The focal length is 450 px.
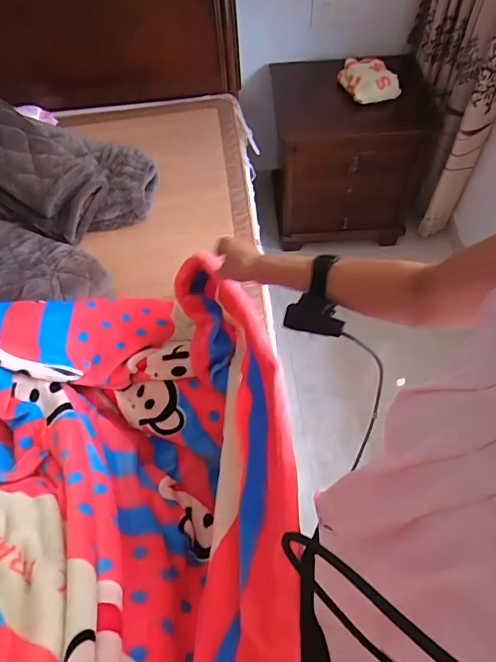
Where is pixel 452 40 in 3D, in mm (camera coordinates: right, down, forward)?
(598, -848, 1308)

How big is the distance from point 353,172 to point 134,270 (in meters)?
0.761

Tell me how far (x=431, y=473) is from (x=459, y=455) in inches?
0.81

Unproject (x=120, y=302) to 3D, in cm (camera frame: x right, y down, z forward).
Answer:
(-26.1, -6.0, 91.8)

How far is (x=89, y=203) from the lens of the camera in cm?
112.7

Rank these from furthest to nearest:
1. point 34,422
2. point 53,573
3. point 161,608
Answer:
1. point 34,422
2. point 161,608
3. point 53,573

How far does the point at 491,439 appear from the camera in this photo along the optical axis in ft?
0.671

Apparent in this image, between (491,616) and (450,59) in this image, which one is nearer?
(491,616)

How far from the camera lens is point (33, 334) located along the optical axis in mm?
761

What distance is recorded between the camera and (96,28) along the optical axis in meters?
1.273

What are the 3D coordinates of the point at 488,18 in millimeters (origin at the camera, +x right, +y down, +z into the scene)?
(642, -835, 1199)

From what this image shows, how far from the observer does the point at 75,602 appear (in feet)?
1.472

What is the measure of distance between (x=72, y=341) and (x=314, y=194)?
3.116ft

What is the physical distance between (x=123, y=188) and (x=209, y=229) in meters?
0.233

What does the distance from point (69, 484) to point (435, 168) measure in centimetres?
150.9

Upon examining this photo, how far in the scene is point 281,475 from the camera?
0.535 m

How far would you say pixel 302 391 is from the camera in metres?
1.426

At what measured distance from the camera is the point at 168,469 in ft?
2.579

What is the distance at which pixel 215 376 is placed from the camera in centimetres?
81.3

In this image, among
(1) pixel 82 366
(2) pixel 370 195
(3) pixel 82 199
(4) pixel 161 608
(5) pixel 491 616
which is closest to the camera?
(5) pixel 491 616

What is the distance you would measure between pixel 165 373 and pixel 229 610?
459 millimetres

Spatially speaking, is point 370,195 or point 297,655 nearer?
point 297,655

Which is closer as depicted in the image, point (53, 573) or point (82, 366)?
point (53, 573)
